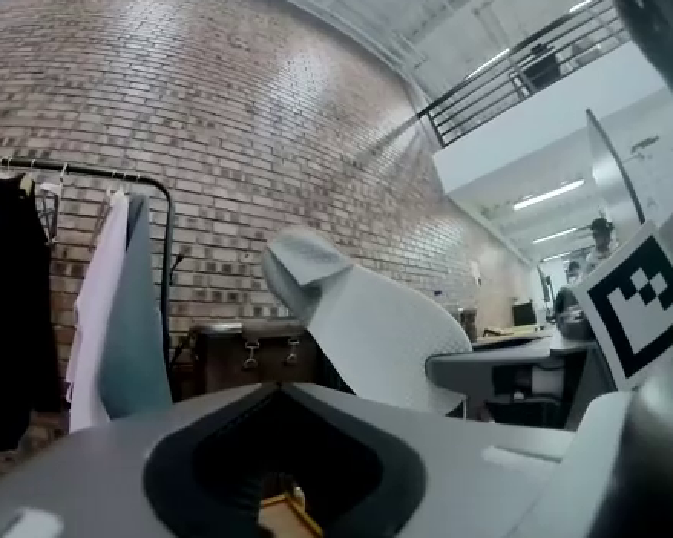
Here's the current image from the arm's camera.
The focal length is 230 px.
3D distance between the spot at pixel [307, 71] and the spot at pixel [434, 150] ... 2.50 metres
distance from camera to the spot at pixel [284, 167] ... 1.26 metres
the spot at pixel [66, 255] camera range ... 0.47 metres
the spot at pixel [307, 71] distance from viewpoint ... 1.79 metres
depth reading for the spot at pixel [132, 354] ... 0.28 metres
estimated 3D distance, the spot at pixel [66, 255] to the spot at pixel [434, 85] ... 5.74 metres
foreground pick, the spot at pixel [157, 134] vs the spot at pixel [434, 150] ... the spot at pixel [157, 134]
the spot at pixel [434, 85] z-depth ... 3.87 metres
